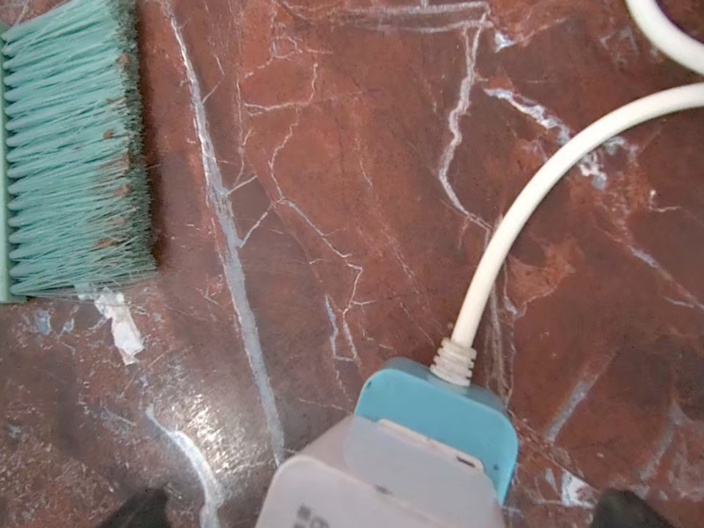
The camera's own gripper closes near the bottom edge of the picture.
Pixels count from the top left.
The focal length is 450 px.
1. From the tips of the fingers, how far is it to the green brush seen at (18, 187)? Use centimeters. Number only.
20
